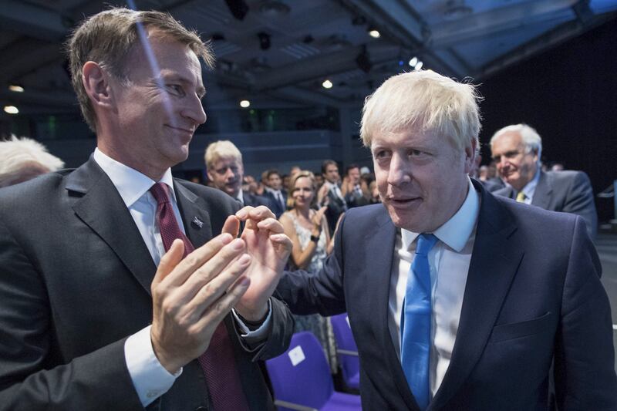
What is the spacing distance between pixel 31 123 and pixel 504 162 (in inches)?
557

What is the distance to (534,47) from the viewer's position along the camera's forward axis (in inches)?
398

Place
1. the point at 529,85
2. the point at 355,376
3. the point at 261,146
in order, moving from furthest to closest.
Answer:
the point at 261,146, the point at 529,85, the point at 355,376

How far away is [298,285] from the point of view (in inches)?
57.1

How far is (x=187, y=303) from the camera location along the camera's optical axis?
703 mm

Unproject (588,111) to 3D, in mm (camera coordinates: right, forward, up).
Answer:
(6732, 9523, 2266)

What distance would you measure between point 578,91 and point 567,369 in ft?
35.3

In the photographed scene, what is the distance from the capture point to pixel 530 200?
314 cm

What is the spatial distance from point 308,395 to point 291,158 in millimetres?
13422

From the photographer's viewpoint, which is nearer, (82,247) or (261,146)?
(82,247)

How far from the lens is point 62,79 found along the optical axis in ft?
34.2

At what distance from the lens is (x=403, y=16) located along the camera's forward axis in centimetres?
829

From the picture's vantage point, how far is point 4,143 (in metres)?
1.94

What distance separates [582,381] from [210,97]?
13.2m

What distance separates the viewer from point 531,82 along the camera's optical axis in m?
10.4

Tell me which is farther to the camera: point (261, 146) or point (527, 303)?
point (261, 146)

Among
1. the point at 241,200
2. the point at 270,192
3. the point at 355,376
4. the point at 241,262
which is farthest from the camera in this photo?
the point at 270,192

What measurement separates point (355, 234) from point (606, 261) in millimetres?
6414

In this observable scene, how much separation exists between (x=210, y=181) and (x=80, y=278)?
9.87ft

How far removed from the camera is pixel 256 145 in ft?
49.0

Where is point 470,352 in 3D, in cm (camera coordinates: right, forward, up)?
(42, 102, -38)

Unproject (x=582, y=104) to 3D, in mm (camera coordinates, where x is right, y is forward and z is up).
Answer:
(6634, 9570, 2445)

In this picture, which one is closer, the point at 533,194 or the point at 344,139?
the point at 533,194
